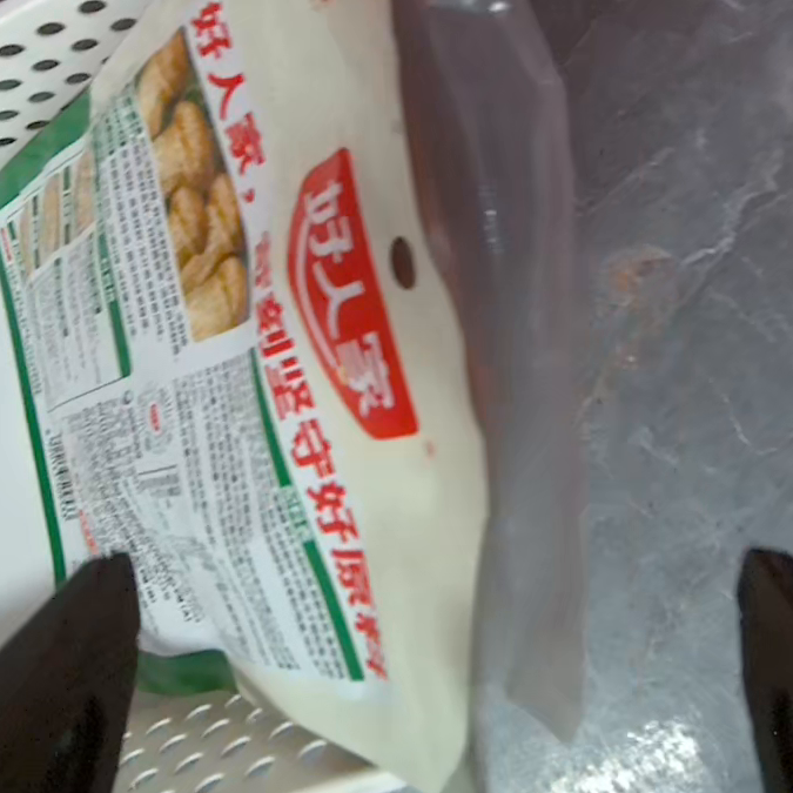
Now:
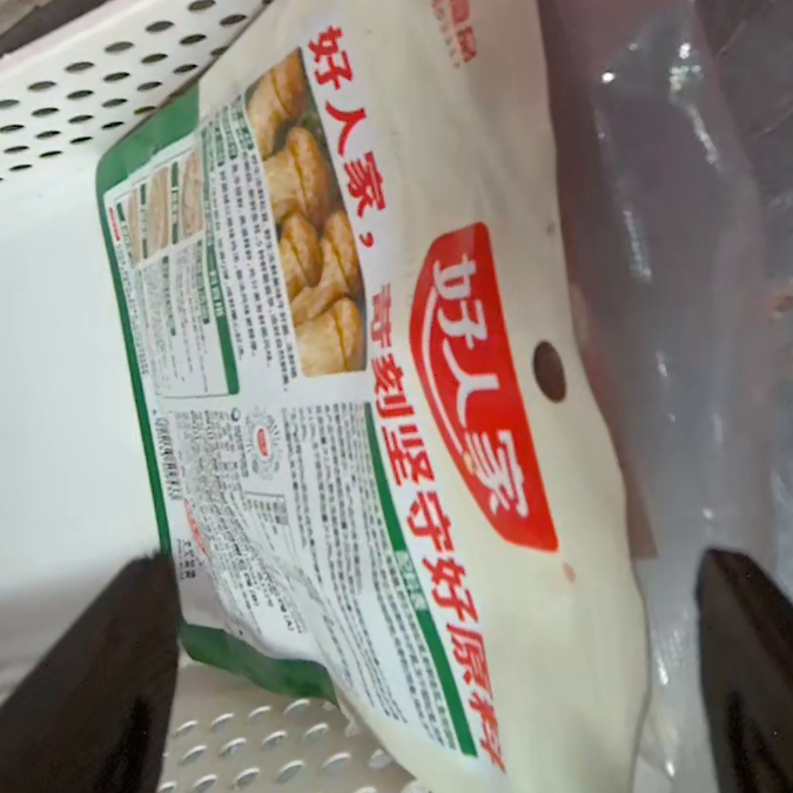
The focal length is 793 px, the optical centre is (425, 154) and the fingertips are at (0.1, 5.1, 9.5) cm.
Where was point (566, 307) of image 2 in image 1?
[413, 199]
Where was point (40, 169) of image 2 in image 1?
out of view
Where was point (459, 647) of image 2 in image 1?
[344, 571]
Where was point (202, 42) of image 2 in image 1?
[94, 49]
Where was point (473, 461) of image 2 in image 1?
[345, 371]
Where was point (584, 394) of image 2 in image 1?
[430, 274]
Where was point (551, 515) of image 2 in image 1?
[411, 398]
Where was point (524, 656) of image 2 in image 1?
[399, 550]
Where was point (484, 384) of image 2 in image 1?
[351, 293]
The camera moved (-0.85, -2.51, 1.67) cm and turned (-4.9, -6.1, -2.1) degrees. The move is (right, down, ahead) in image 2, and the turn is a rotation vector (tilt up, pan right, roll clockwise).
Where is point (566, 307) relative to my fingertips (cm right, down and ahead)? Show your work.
Match in image 1: (413, 199)
Lens distortion: small
With the camera's turn undone = (413, 199) rotated by (4.9, 6.1, 2.1) degrees = (497, 132)
Parallax in y = 132 − 307 = -175 px
Pixels from centre = 132 − 154 = -22 px
Depth = (focal length × move down − pixels from centre × move ahead) ÷ parallax = (793 × (-2.51) − (-22) × 1.67) ÷ (-175) = (-1990.43 − (-36.74)) ÷ (-175) = -1953.69 ÷ (-175) = 11.2 cm
Right of the camera = (x − centre x) × depth ÷ focal length = (566 − 425) × 11.2 ÷ 793 = 2.0 cm
Down from the camera = (y − centre y) × depth ÷ focal length = (307 − 154) × 11.2 ÷ 793 = 2.2 cm
Offset = (right, down, depth) − fingertips = (2.0, 2.2, 11.2) − (0.1, 5.1, 9.5) = (1.9, -2.9, 1.7) cm
Between the fingers? no
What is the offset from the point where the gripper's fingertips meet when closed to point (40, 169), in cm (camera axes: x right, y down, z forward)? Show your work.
Match in image 1: out of view, so can't triangulate
Depth ≈ 30.5 cm
Right of the camera = (x − centre x) × depth ÷ focal length = (40 − 425) × 30.5 ÷ 793 = -14.8 cm
Down from the camera = (y − centre y) × depth ÷ focal length = (169 − 154) × 30.5 ÷ 793 = 0.6 cm
Offset = (right, down, depth) − fingertips = (-14.8, 0.6, 30.5) − (0.1, 5.1, 9.5) = (-14.9, -4.5, 21.0) cm
Between the fingers? no
